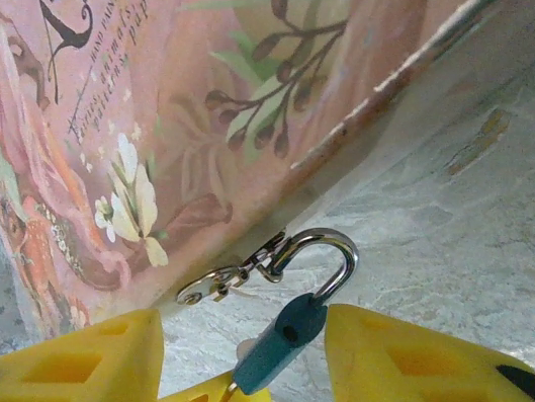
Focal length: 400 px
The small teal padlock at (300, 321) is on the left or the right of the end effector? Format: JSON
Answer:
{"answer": "right"}
